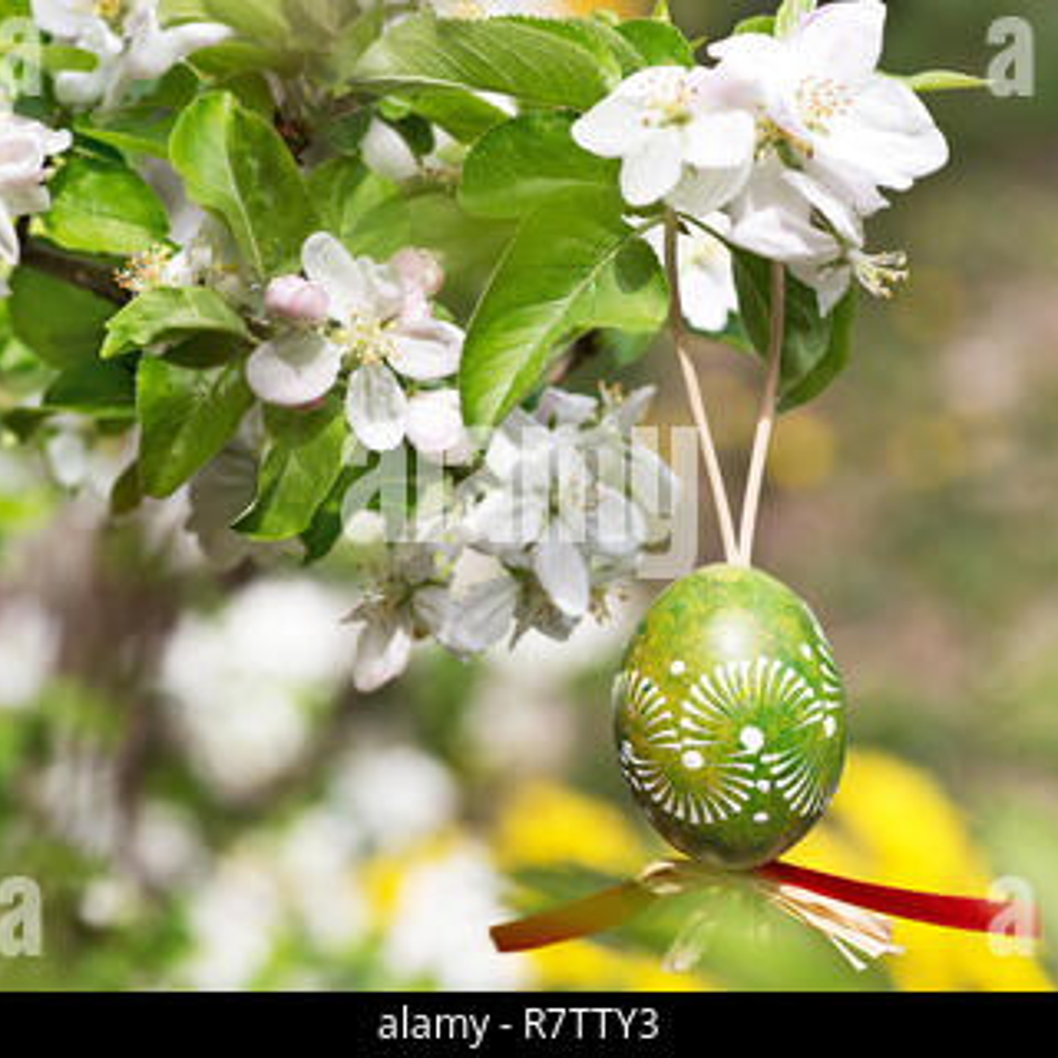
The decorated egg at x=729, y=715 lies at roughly 17.3 inches from the camera.
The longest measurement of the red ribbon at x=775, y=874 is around 4.2 inches.
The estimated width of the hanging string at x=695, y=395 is 0.1 inches.
